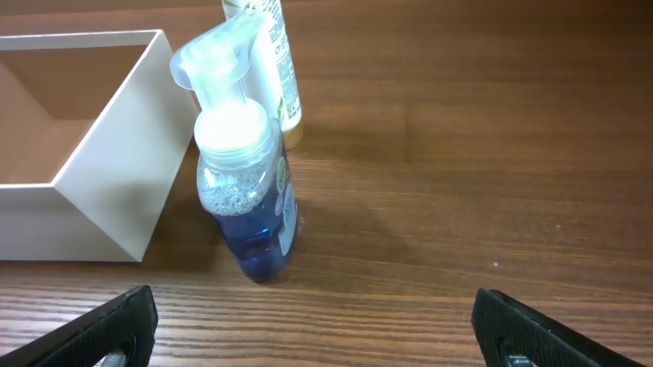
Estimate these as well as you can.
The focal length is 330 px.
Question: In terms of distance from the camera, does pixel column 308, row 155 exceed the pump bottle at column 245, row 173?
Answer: yes

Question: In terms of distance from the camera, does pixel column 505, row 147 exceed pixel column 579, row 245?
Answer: yes

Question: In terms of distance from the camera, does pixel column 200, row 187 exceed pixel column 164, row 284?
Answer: no

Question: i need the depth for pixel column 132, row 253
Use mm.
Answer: 258

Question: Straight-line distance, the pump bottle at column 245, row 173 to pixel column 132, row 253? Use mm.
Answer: 152

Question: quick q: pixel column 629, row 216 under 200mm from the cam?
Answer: no

